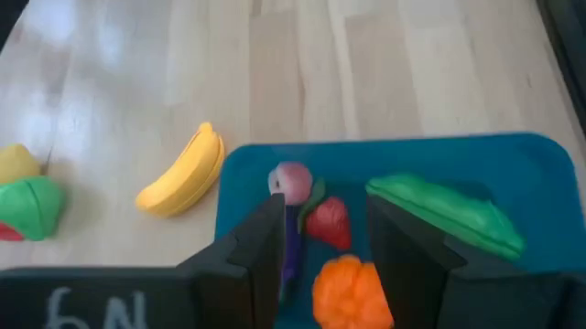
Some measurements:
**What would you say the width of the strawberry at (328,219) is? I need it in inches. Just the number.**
1.1

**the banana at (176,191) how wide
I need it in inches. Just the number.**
1.3

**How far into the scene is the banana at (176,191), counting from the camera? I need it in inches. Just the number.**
9.5

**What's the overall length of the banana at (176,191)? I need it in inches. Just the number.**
3.4

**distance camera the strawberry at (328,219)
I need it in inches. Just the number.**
8.0

